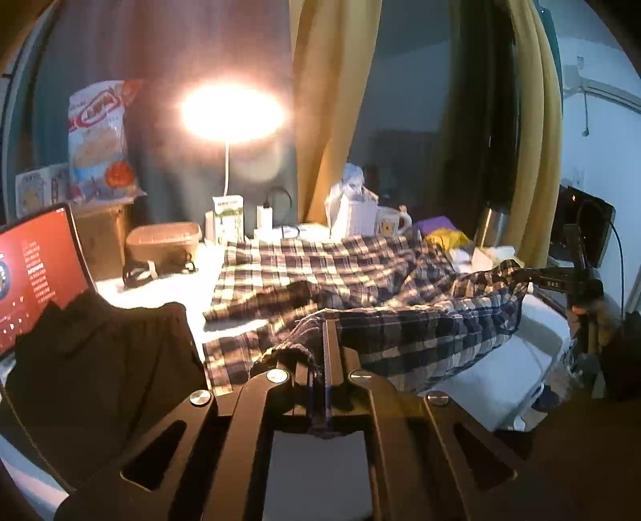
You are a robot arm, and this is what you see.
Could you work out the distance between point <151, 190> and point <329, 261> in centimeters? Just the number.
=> 44.0
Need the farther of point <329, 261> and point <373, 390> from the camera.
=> point <329, 261>
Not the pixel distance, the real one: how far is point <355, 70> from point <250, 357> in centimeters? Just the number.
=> 59.6
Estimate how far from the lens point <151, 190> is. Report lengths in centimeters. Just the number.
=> 45.4
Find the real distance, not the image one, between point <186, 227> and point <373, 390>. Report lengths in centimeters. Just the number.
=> 52.5
